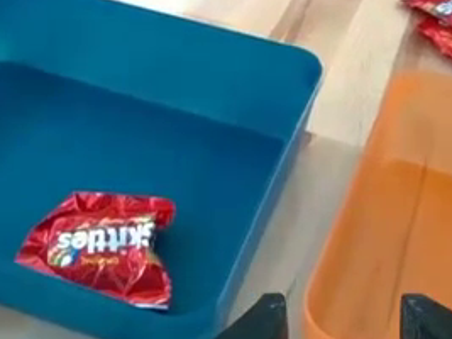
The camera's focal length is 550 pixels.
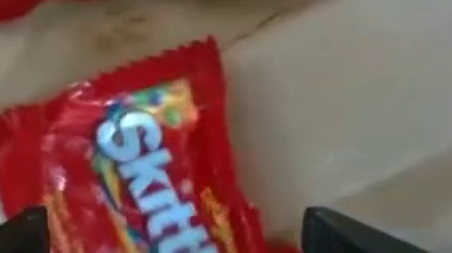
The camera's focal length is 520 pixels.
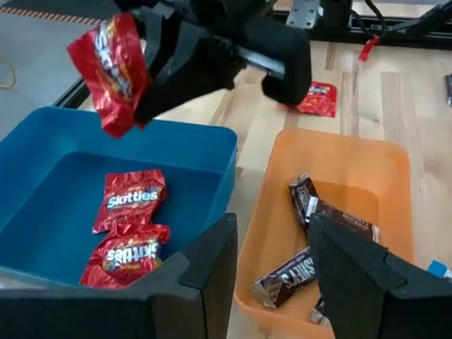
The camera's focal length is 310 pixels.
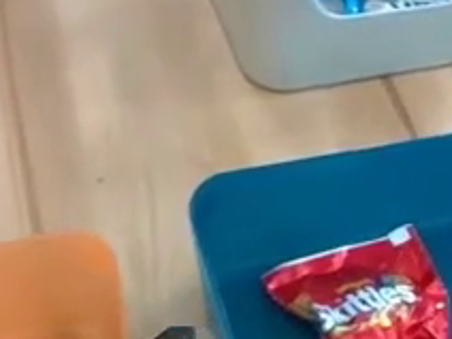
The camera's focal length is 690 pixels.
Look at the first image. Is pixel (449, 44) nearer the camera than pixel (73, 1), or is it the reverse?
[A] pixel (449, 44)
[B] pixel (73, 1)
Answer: B
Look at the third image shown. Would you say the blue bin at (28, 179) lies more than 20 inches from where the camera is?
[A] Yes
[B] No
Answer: B
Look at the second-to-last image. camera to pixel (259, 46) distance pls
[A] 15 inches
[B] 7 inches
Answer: B
